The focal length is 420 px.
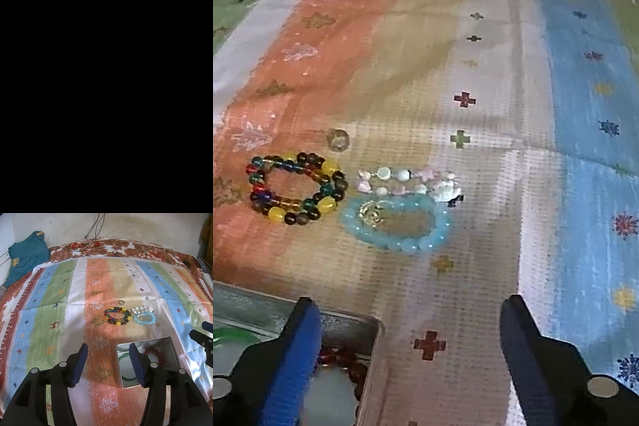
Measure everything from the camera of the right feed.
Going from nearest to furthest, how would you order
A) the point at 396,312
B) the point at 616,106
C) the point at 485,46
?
1. the point at 396,312
2. the point at 616,106
3. the point at 485,46

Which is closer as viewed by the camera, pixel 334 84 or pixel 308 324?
pixel 308 324

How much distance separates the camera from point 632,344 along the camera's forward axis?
9.55 inches

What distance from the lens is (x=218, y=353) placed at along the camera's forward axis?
0.750ft

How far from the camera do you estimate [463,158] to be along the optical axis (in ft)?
1.07

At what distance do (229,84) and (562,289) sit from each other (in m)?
0.36

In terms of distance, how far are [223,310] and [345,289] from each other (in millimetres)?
81

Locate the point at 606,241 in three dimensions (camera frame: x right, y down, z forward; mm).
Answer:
(132, 21, 286)

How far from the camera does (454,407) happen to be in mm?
217

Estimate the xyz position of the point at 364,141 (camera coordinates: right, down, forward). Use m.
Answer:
(-0.050, -0.058, 0.338)

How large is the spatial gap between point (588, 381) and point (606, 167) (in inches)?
11.00

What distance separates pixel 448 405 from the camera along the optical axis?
218 millimetres

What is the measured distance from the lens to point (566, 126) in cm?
35.4

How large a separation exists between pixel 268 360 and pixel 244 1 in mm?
566

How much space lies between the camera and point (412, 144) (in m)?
0.34

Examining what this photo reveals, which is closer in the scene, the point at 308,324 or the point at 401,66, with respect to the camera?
the point at 308,324

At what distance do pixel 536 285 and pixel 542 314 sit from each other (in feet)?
0.07

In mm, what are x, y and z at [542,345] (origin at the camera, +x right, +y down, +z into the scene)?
(27, 31, 92)

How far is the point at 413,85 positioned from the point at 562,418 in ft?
1.14

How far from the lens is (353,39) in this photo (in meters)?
0.43

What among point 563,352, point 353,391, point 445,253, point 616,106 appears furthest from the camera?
point 616,106

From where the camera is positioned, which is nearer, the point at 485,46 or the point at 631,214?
the point at 631,214

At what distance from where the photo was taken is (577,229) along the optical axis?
0.29 m
